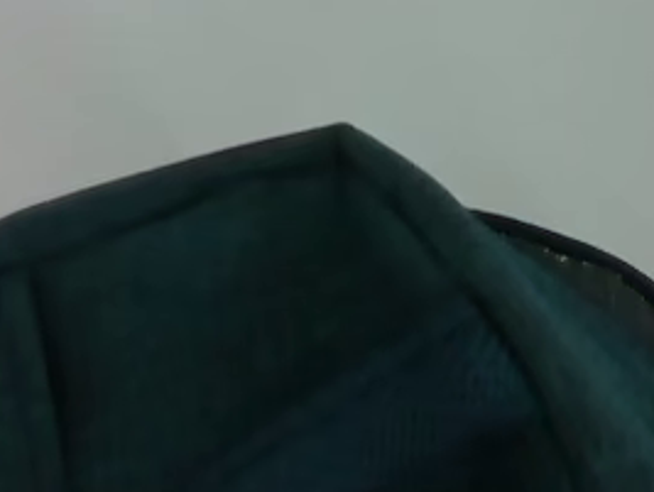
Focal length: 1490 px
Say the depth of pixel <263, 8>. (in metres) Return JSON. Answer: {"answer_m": 0.590}
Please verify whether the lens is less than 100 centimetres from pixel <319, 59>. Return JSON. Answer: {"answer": true}
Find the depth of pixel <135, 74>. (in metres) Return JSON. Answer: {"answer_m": 0.523}
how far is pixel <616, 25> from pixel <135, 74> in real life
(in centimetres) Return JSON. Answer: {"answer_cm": 33.7}
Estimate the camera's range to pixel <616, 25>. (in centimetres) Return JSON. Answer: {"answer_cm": 77.4}
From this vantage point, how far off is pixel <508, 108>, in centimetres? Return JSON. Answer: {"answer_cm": 66.7}
